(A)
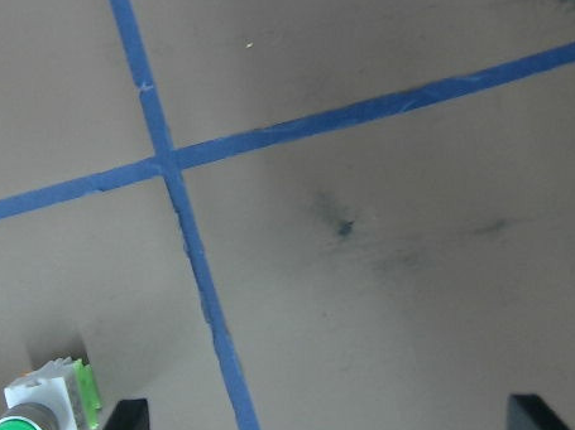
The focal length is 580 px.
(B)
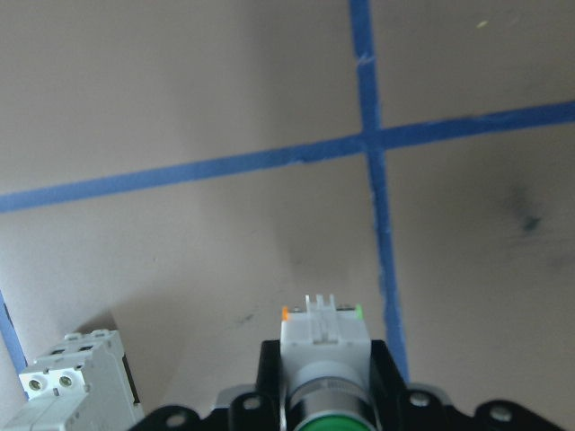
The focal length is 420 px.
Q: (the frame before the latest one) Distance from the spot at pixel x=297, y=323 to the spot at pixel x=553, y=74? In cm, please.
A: about 18.4 cm
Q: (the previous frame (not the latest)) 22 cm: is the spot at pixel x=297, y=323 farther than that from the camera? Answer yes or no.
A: yes
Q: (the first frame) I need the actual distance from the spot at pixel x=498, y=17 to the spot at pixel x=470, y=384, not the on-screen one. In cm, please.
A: about 19.1 cm
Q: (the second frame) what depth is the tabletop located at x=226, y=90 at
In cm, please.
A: about 21.4 cm
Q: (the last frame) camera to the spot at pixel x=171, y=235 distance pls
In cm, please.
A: about 23.6 cm
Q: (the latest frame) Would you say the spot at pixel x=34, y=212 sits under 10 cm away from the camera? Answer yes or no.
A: no
